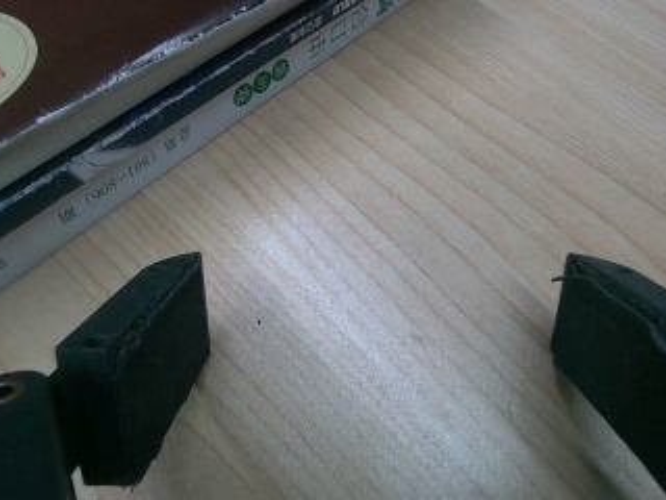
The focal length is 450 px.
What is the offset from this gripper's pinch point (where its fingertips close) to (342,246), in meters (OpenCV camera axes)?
(-0.008, -0.007, 0.002)

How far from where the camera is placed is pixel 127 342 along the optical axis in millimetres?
62

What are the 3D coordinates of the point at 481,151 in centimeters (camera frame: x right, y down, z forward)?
(4.2, -2.8, 12.8)

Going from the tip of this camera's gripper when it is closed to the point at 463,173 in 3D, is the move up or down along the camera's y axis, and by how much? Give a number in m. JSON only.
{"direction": "up", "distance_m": 0.027}

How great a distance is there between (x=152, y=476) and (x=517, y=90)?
14.1cm

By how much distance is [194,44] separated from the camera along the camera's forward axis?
0.109 meters

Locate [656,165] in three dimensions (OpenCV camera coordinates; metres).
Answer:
(0.090, -0.023, 0.123)

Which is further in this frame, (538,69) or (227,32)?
(538,69)

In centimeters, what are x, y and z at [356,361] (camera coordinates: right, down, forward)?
(0.5, 2.5, 10.0)

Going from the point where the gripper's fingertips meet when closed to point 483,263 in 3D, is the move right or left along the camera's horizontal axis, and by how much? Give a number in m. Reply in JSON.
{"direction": "right", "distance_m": 0.027}

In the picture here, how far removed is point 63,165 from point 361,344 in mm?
78

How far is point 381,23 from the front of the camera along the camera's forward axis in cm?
15.5

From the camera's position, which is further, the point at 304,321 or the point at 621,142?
the point at 621,142

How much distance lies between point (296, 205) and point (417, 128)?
0.043 meters

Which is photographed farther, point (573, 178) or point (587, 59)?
point (587, 59)

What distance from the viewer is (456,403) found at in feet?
0.312

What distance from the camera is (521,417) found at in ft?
0.310

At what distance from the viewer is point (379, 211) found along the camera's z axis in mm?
119

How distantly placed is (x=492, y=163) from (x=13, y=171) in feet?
0.384

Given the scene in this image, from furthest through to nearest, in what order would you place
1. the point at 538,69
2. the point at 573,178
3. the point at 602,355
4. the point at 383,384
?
the point at 538,69 → the point at 573,178 → the point at 383,384 → the point at 602,355

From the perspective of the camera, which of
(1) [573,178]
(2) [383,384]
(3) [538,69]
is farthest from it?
(3) [538,69]

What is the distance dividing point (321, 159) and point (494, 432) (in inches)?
3.19

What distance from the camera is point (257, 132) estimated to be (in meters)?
0.133

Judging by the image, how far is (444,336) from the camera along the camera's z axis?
10.2 centimetres

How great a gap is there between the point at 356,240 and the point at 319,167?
25 mm

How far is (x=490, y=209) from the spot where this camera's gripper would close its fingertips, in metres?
0.036

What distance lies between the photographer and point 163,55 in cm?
10.6
